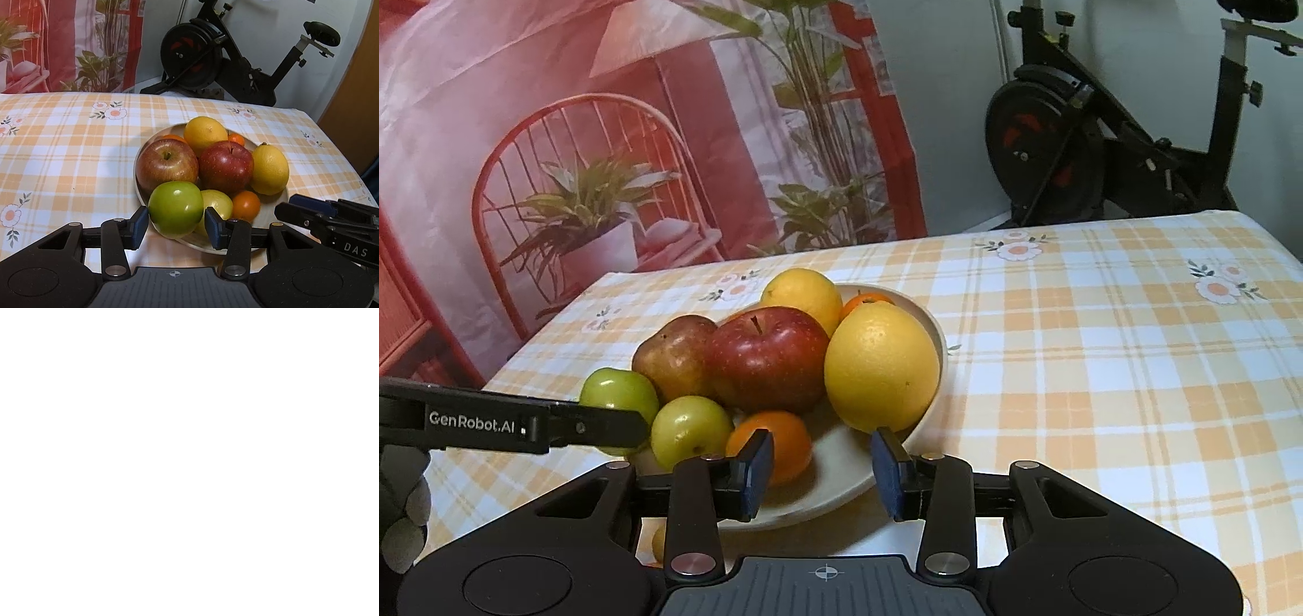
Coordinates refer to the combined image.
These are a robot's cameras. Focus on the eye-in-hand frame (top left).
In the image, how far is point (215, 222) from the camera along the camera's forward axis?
0.117 metres

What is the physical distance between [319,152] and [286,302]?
446 millimetres

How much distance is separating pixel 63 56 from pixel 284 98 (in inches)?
52.42

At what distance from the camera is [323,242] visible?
12.7 centimetres

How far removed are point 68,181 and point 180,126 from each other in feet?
0.557

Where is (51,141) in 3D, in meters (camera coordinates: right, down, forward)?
(-0.201, -0.020, 0.246)

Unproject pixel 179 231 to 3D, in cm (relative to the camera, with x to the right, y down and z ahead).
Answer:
(-0.6, 5.7, 14.1)

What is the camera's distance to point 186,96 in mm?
1440

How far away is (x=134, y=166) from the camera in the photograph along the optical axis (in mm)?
216

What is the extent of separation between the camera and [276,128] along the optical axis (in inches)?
16.25

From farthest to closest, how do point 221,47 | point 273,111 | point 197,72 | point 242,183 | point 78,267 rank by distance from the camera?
point 197,72 > point 221,47 > point 273,111 > point 242,183 > point 78,267

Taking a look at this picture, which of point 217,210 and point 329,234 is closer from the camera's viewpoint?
point 329,234

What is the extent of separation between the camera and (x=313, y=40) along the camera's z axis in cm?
78.4

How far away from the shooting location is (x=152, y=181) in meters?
0.185

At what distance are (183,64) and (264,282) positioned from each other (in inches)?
54.54

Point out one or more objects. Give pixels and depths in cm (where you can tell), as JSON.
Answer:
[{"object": "red apple", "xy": [225, 163], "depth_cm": 20.7}, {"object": "big red-yellow apple", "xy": [166, 163], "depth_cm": 18.8}, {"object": "plate", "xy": [272, 214]}, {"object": "green apple", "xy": [176, 208], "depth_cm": 13.8}, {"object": "small yellow-green fruit", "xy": [219, 203]}, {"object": "checked tablecloth", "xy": [58, 155], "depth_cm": 23.2}]

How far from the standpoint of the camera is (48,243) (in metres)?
0.068

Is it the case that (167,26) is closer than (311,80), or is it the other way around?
(311,80)
